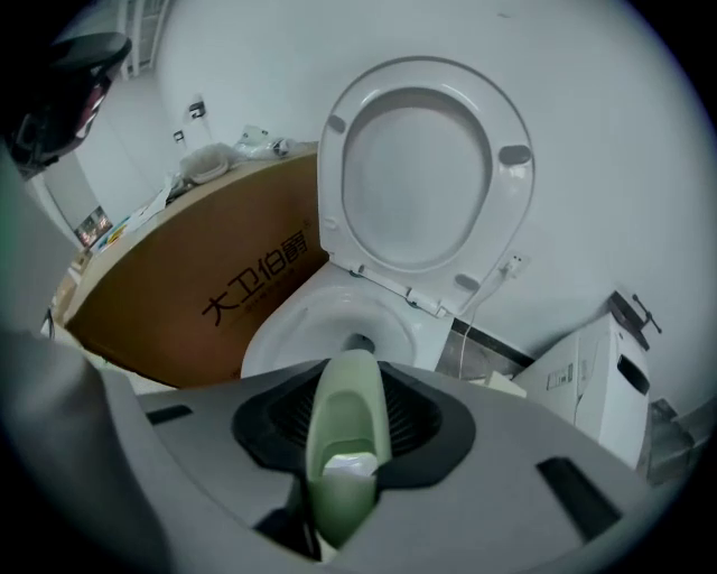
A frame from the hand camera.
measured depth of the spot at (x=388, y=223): 12 inches.
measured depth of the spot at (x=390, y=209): 11 inches.
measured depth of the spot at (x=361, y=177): 11 inches.
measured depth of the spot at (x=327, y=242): 16 inches.
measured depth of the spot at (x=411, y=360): 13 inches.
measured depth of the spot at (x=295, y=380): 3 inches.
